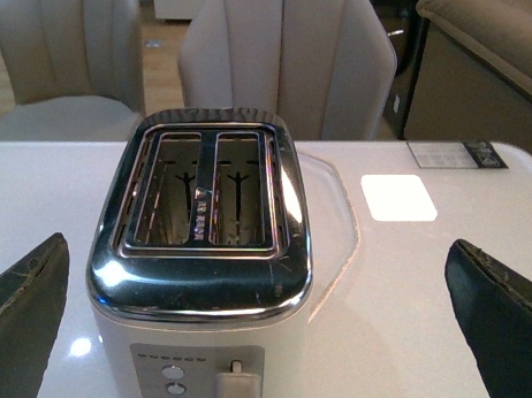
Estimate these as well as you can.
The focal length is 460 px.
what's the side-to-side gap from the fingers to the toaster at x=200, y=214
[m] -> 0.022 meters left
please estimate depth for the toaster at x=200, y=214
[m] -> approximately 0.334 meters
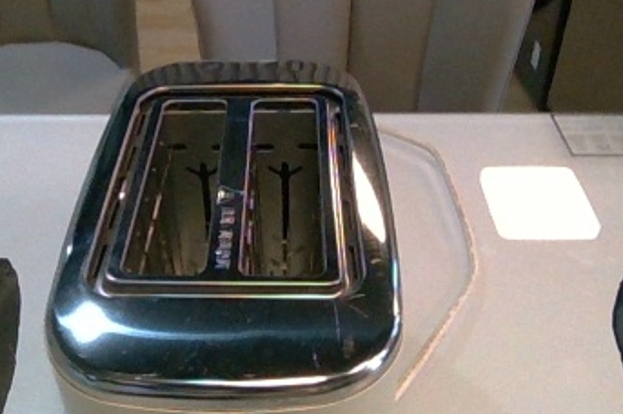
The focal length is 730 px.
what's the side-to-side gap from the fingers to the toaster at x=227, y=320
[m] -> 0.020 meters left
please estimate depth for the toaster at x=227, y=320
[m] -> approximately 0.288 meters
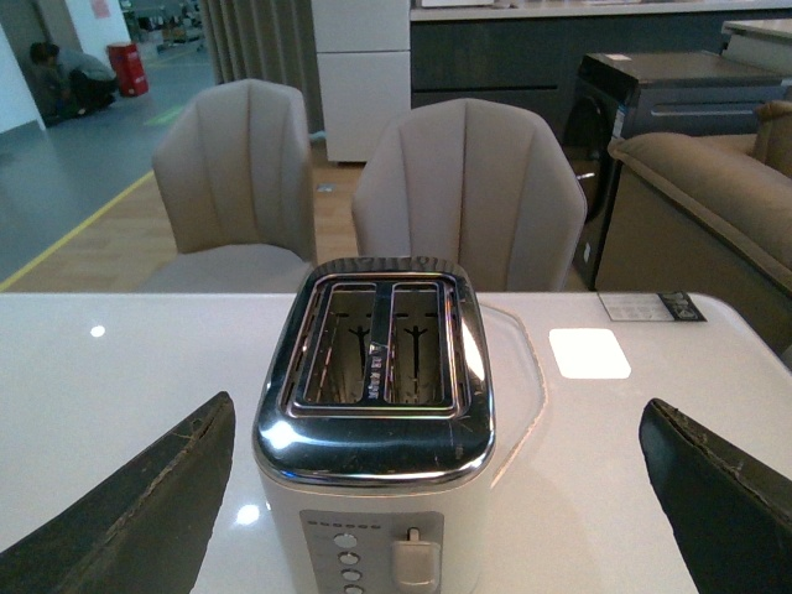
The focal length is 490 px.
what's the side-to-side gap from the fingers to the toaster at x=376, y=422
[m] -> 0.020 meters left
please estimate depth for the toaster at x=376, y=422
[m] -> approximately 0.295 meters
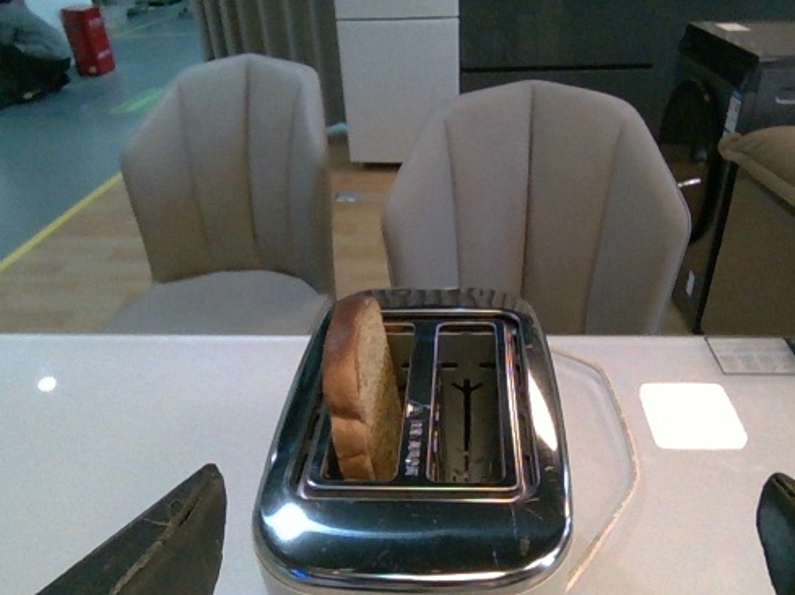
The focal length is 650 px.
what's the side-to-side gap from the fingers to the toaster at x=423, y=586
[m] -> 0.014 meters left
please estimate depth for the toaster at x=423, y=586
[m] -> approximately 0.266 meters
